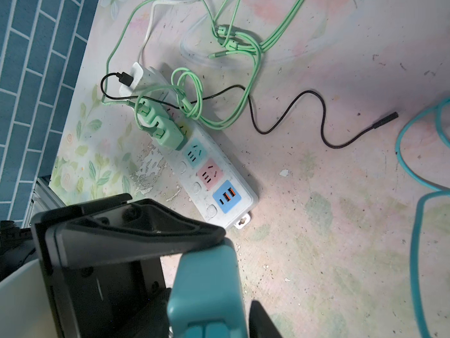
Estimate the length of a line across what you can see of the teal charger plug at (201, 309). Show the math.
True span ~ 2.6 cm
Opposite edges: (167, 315), (243, 304)
Span in the image = sqrt((243 - 167)**2 + (315 - 304)**2) = 77 px
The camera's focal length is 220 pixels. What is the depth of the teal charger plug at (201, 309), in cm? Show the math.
Distance = focal length * true span / span in the image = 220 * 2.6 / 77 = 7.4 cm
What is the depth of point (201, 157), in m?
0.333
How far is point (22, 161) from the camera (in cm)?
59.6
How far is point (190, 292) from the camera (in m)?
0.075
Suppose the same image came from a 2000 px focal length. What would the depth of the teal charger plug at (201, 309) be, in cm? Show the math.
Distance = focal length * true span / span in the image = 2000 * 2.6 / 77 = 67.5 cm
